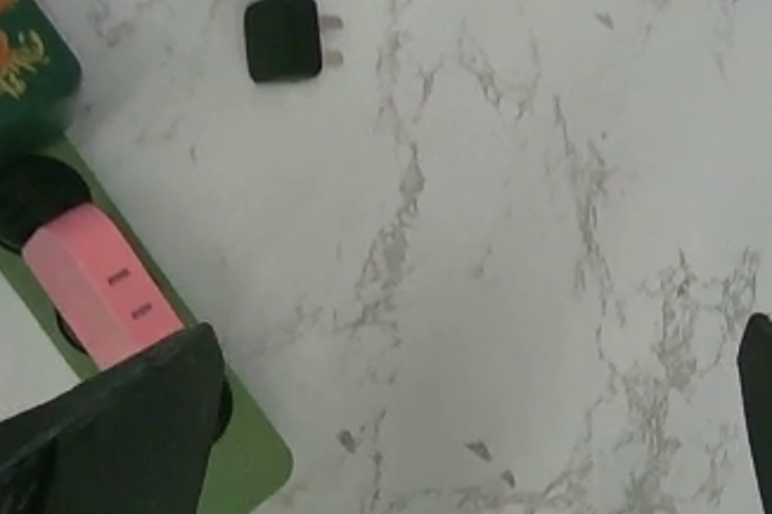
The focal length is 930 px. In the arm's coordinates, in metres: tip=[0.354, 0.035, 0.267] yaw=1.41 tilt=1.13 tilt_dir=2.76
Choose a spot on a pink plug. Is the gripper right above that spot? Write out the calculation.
Pink plug: pixel (81, 259)
Going straight down, the gripper lands at: (214, 393)
Offset right in the image: about -0.056 m
Offset up in the image: about 0.038 m
Image right, in the arm's axes = (cos(yaw), sin(yaw)) = (cos(1.41), sin(1.41)) = (0.160, 0.987)
Image up, in the arm's axes = (-sin(yaw), cos(yaw)) = (-0.987, 0.160)
Move = offset right * image right + offset up * image up = -0.056 * (0.160, 0.987) + 0.038 * (-0.987, 0.160) = (-0.046, -0.049) m
New position = tip + move = (0.354, 0.035) + (-0.046, -0.049) = (0.308, -0.014) m
Length of the move = sqrt((-0.046)^2 + (-0.049)^2) = 0.067 m
Lined up (within 0.02 m)? 0.067 >= 0.02, so no
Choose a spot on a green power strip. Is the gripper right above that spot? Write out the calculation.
Green power strip: pixel (249, 460)
Going straight down, the gripper lands at: (214, 393)
Offset right in the image: about 0.010 m
Offset up in the image: about -0.026 m
Image right, in the arm's axes = (cos(yaw), sin(yaw)) = (cos(1.41), sin(1.41)) = (0.160, 0.987)
Image up, in the arm's axes = (-sin(yaw), cos(yaw)) = (-0.987, 0.160)
Move = offset right * image right + offset up * image up = 0.010 * (0.160, 0.987) + (-0.026) * (-0.987, 0.160) = (0.027, 0.006) m
New position = tip + move = (0.354, 0.035) + (0.027, 0.006) = (0.381, 0.041) m
Length of the move = sqrt(0.027^2 + 0.006^2) = 0.028 m
Lined up (within 0.02 m)? 0.028 >= 0.02, so no
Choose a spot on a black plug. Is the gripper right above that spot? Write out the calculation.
Black plug: pixel (280, 27)
Going straight down, the gripper lands at: (214, 393)
Offset right in the image: about 0.014 m
Offset up in the image: about 0.150 m
Image right, in the arm's axes = (cos(yaw), sin(yaw)) = (cos(1.41), sin(1.41)) = (0.160, 0.987)
Image up, in the arm's axes = (-sin(yaw), cos(yaw)) = (-0.987, 0.160)
Move = offset right * image right + offset up * image up = 0.014 * (0.160, 0.987) + 0.150 * (-0.987, 0.160) = (-0.146, 0.038) m
New position = tip + move = (0.354, 0.035) + (-0.146, 0.038) = (0.208, 0.073) m
Length of the move = sqrt((-0.146)^2 + 0.038^2) = 0.151 m
Lined up (within 0.02 m)? 0.151 >= 0.02, so no
